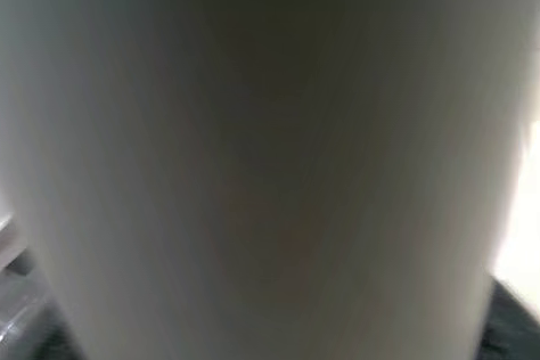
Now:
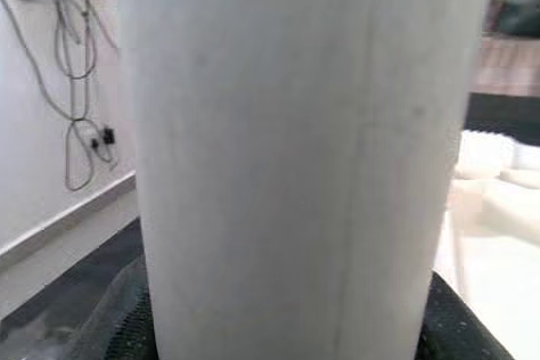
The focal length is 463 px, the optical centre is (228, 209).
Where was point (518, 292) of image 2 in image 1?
out of view
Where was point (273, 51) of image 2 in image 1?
out of view
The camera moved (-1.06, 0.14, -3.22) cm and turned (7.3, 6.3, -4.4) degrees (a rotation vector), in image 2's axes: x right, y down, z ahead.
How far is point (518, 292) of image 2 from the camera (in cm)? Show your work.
Same point in image 1: out of view, so can't triangulate
Depth by eye ≈ 17.3 cm
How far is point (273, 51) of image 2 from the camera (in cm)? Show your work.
Same point in image 1: out of view, so can't triangulate
Depth by eye ≈ 4.4 cm
